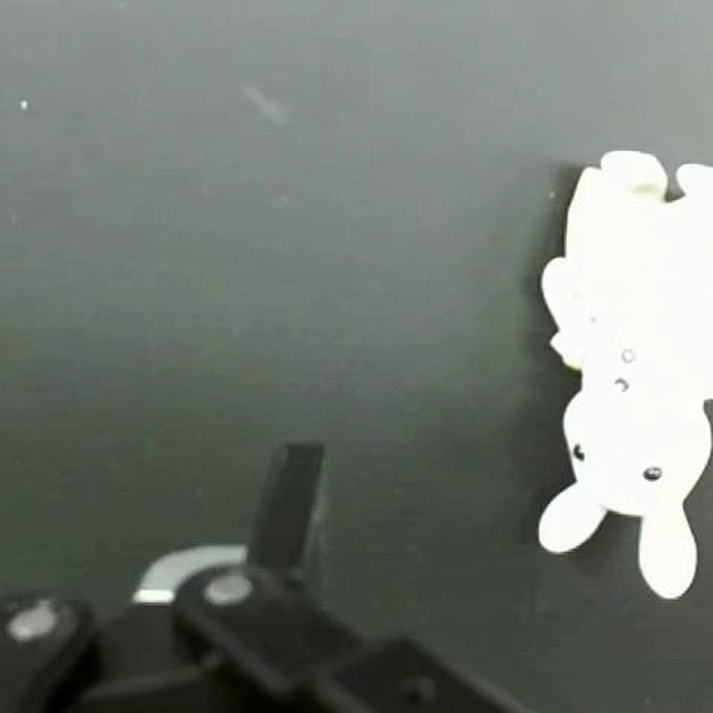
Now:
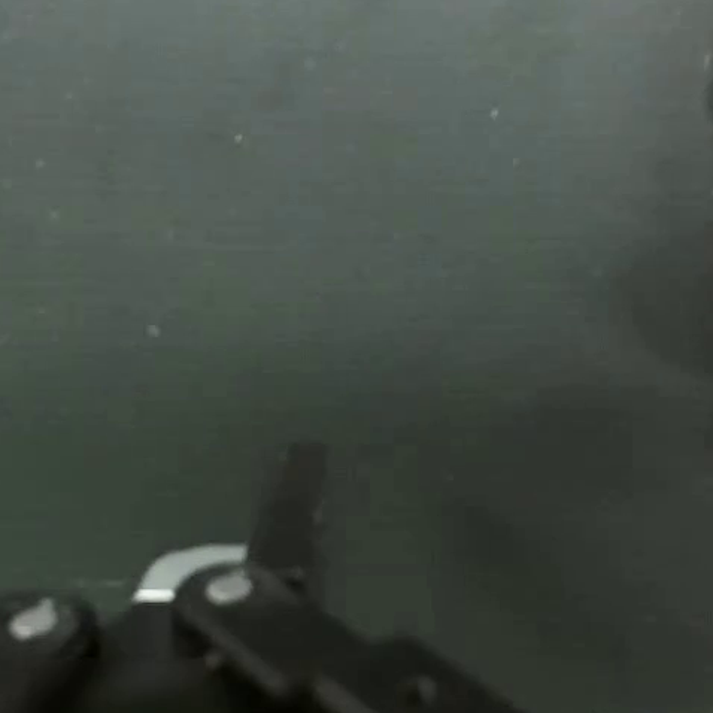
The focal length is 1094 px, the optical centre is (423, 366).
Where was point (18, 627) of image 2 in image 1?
on the gripper
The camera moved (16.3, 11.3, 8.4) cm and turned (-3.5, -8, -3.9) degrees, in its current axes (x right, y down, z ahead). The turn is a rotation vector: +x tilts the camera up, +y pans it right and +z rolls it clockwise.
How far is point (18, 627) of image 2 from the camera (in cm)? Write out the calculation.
In image 1: it moves with the camera, so can't triangulate
Depth ~ 10.5 cm
